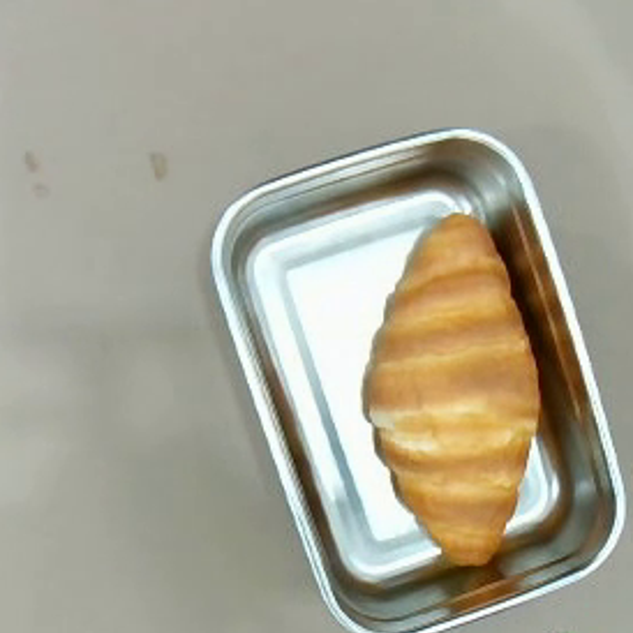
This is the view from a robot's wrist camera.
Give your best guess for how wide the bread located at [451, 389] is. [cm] 6.8 cm
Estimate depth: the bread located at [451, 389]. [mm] 322 mm
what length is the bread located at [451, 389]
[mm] 125 mm
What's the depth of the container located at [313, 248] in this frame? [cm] 35.6 cm
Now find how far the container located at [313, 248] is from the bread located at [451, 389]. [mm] 89 mm
